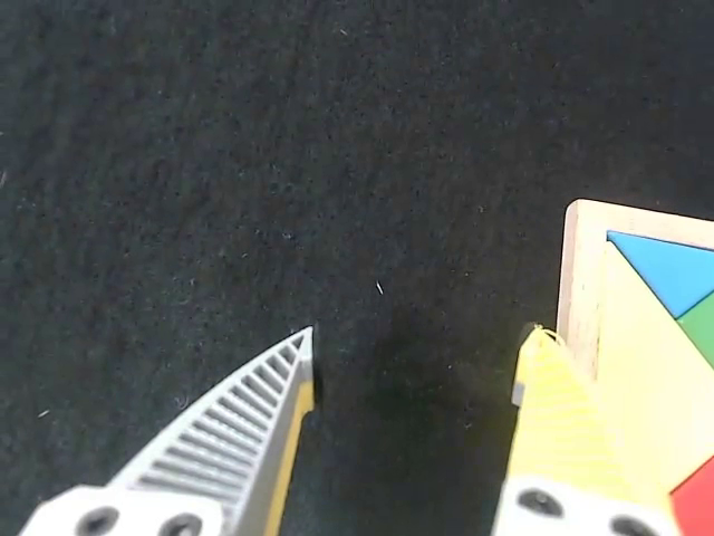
[request] Guess how far the surface at (138,365) is from the lens. (in millimeters) Number only.
[reply] 162
[request] The surface at (140,94) — depth? (in millimeters) Number only.
[reply] 183
[request] The surface at (659,468) — depth? (in millimeters) Number only.
[reply] 156
[request] Ranking the surface at (375,436) and the surface at (497,103) by distance from the camera, which comes out farther?
[reply] surface at (497,103)
